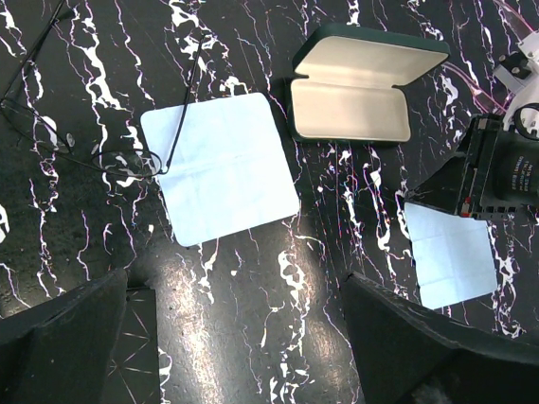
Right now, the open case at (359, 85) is 369 mm from the gripper tips.
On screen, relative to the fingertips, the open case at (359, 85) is higher.
